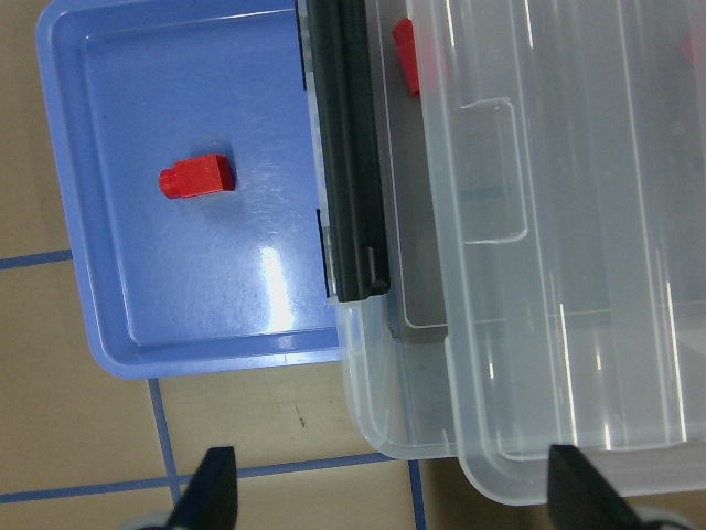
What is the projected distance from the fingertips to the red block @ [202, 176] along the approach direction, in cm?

28.6 centimetres

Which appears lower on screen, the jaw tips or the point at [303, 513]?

the point at [303, 513]

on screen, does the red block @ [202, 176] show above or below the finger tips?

above

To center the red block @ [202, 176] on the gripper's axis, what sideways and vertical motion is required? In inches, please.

left by 5.6 inches; up by 4.2 inches

